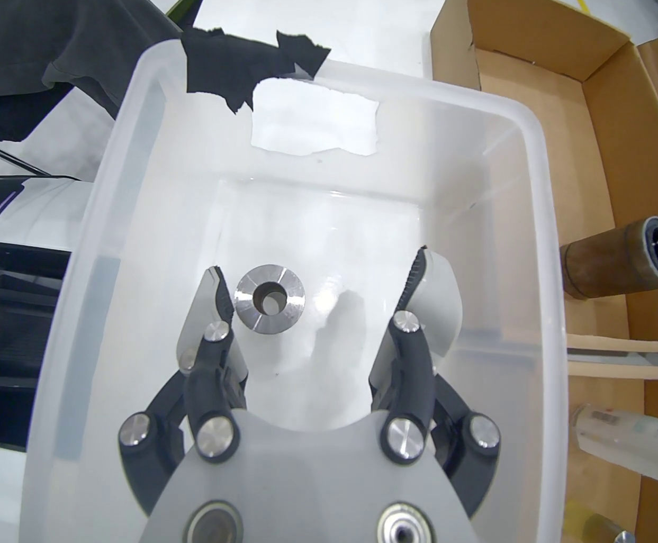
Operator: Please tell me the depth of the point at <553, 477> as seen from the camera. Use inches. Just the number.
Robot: 3.8
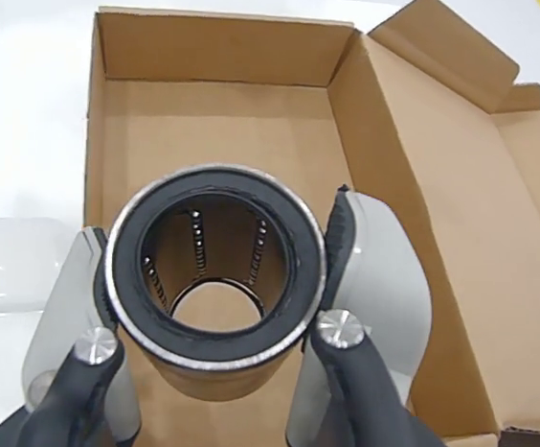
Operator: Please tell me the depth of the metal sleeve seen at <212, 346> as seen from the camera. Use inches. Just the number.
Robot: 3.9
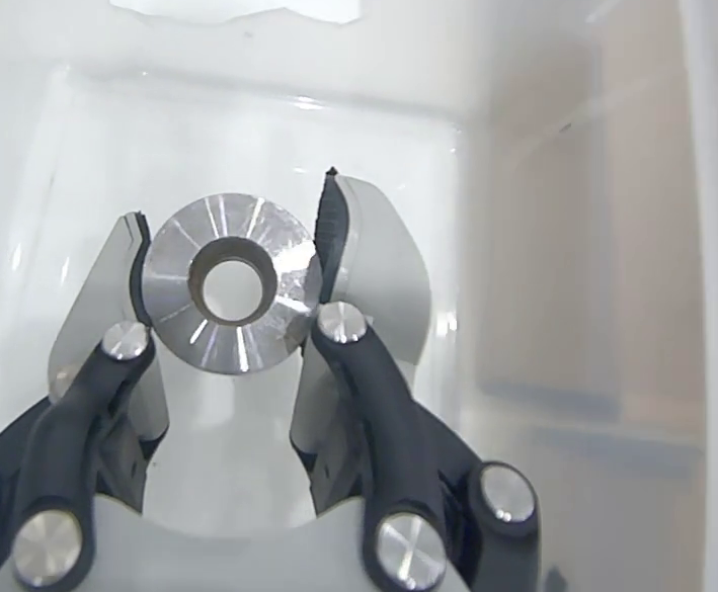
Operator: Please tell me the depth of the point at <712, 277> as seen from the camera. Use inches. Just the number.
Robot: 4.4
